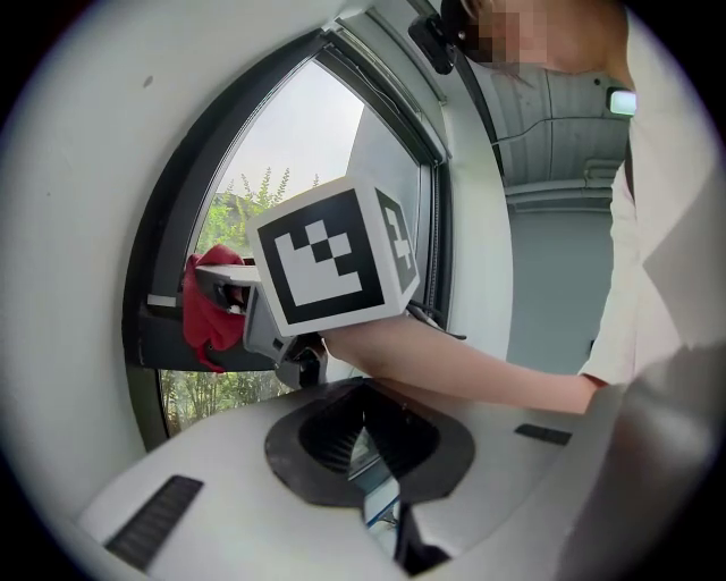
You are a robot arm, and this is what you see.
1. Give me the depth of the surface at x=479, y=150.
Roughly 568 mm.
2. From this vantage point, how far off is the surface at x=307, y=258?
Roughly 90 mm.
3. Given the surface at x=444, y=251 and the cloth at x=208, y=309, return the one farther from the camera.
The surface at x=444, y=251.
